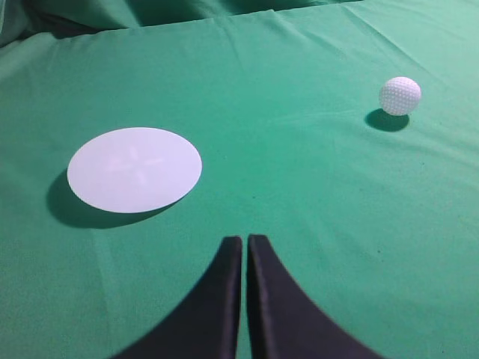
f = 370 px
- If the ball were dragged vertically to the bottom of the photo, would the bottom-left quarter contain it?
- no
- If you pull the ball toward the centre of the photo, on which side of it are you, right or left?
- left
